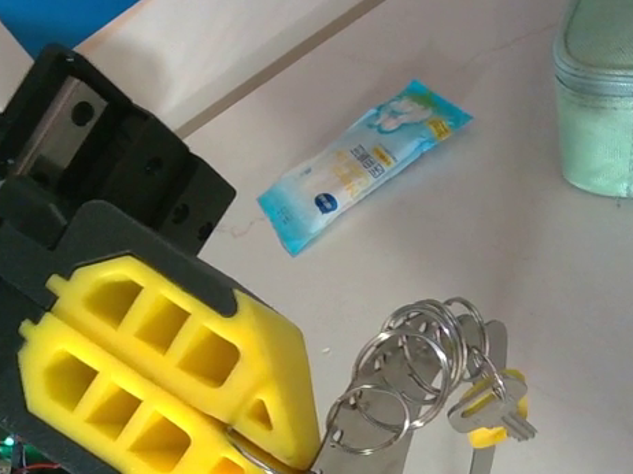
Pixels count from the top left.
Camera distance of the blue-and-white packet at <398, 130>? Measure in cm. Answer in JSON.
Answer:
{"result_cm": 43.5}
Report the longest visible dimension of the blue-and-white packet at <398, 130>. Measure in cm. Answer in JSON.
Answer:
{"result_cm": 17.3}
